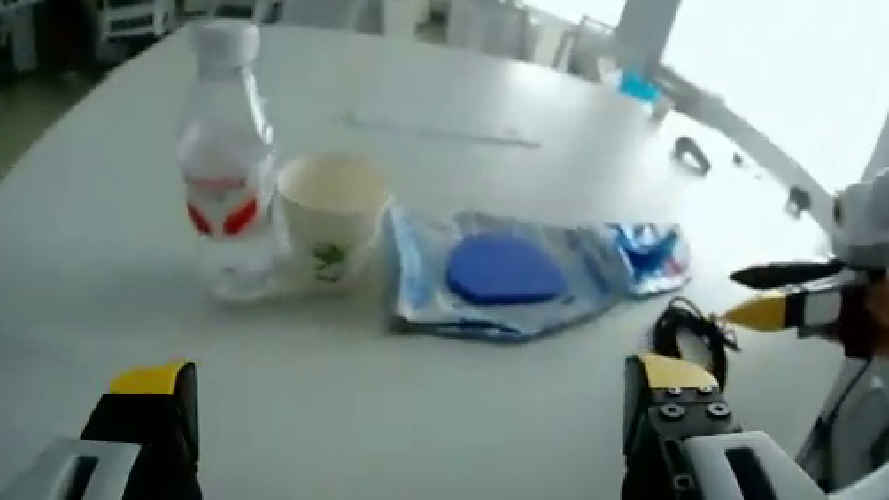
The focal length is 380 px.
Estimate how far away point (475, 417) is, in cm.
20.3
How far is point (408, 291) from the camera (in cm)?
26.3
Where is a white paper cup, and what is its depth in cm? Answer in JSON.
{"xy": [339, 220], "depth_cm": 21.5}
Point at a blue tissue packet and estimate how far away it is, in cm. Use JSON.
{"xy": [615, 261], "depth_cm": 32.2}
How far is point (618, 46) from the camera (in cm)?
168.7
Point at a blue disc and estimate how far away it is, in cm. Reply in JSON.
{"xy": [493, 266], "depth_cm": 30.0}
